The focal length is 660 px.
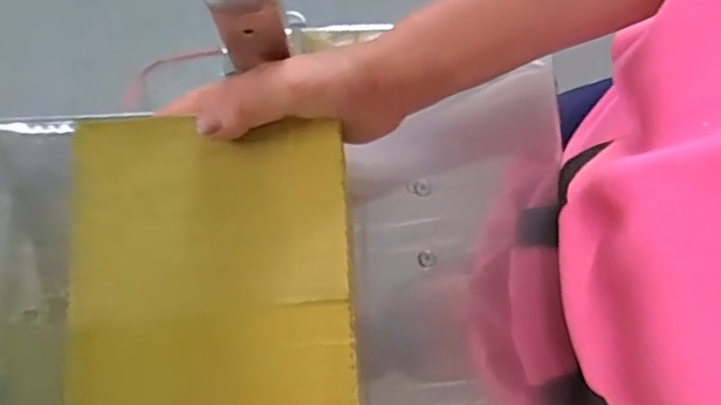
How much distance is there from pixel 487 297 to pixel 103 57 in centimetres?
115.7

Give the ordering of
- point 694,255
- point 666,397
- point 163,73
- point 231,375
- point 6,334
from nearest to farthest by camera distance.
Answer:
point 694,255
point 666,397
point 231,375
point 6,334
point 163,73

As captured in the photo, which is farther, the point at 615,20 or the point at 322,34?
the point at 322,34

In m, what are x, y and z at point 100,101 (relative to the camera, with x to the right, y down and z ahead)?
(-0.588, -0.228, 1.505)

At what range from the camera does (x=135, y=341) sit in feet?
1.21

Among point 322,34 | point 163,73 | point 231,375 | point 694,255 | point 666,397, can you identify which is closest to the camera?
point 694,255

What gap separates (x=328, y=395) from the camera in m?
0.37

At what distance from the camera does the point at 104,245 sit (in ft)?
1.26

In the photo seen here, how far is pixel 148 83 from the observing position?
1344 millimetres

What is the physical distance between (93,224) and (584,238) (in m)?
0.27

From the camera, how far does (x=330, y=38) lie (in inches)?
21.30

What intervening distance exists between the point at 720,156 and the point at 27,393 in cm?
72.2

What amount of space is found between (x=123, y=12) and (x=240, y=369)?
1.26m

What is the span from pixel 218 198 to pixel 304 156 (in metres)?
0.06

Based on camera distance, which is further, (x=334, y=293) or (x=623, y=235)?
(x=334, y=293)

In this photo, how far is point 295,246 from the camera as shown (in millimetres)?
385

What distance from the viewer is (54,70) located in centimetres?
144.6

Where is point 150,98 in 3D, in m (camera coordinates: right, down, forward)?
(-0.426, -0.209, 1.351)

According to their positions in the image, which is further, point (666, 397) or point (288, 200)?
point (288, 200)

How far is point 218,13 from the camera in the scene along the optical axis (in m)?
0.43

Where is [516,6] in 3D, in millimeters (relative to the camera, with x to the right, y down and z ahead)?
(90, -113, 384)

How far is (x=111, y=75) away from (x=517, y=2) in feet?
4.26

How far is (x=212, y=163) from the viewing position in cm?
39.3
